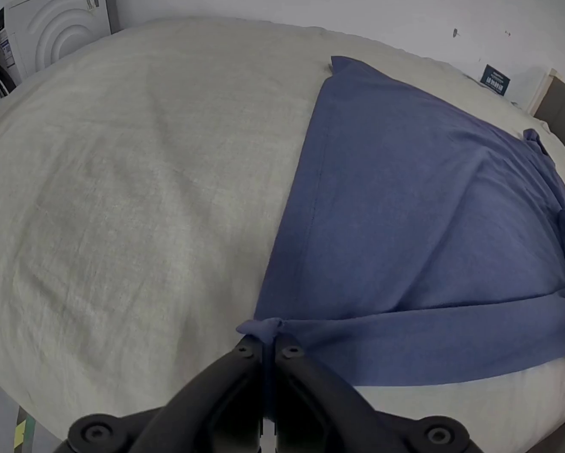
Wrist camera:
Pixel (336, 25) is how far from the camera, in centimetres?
Around 77.4 centimetres.
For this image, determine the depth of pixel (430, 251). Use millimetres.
Around 157 millimetres.
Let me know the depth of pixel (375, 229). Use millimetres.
Around 166 millimetres.
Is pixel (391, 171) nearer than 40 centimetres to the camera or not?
Yes.
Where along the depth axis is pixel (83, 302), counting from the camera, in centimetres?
Around 10.9 centimetres.
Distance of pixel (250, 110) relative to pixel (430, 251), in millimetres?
Around 216 millimetres.
